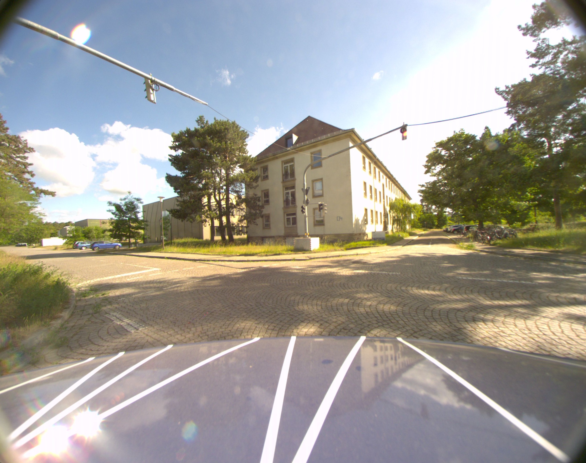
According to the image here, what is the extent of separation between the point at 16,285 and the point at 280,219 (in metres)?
23.7

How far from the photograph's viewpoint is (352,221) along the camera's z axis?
2258 cm

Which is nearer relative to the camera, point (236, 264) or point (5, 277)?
point (5, 277)

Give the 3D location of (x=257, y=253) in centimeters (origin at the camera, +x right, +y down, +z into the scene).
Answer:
(-265, 146, 1488)

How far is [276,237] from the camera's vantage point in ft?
94.2

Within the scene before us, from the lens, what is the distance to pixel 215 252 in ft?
52.7

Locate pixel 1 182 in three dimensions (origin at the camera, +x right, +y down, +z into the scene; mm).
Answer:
(-28226, -4988, 19861)

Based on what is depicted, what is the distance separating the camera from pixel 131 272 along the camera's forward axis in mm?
9950

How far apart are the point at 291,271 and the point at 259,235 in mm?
22542

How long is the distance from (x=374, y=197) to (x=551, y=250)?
21.0 m

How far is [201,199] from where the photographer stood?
27.2 m

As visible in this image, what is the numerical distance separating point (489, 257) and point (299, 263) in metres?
9.62

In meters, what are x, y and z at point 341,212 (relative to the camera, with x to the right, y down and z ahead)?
(5.39, -2.39, 23.18)

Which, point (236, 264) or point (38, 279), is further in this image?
point (236, 264)

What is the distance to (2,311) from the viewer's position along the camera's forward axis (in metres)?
3.81

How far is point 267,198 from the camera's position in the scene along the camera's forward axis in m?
29.5

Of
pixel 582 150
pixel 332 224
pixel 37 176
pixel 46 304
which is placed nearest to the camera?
pixel 46 304

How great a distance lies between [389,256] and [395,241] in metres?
11.5

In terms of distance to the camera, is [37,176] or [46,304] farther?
[37,176]

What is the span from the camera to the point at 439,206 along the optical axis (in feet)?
80.6

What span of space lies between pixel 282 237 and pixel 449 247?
1834cm

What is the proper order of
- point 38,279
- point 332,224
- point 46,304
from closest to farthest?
point 46,304 < point 38,279 < point 332,224

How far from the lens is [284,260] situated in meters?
12.6
